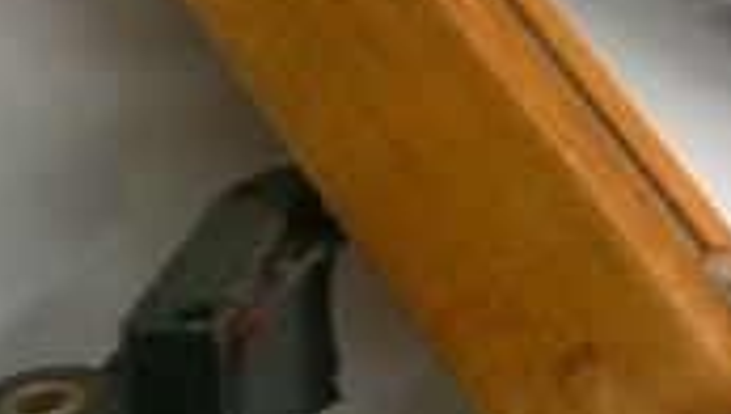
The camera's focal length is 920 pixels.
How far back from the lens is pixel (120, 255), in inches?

5.9 in

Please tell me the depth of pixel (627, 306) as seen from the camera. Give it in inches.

3.7 in

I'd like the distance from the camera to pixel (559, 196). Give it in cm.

9.7 cm

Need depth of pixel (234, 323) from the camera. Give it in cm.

7.4 cm

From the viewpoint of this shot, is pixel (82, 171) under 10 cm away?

no

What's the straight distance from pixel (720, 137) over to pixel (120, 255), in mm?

150 mm

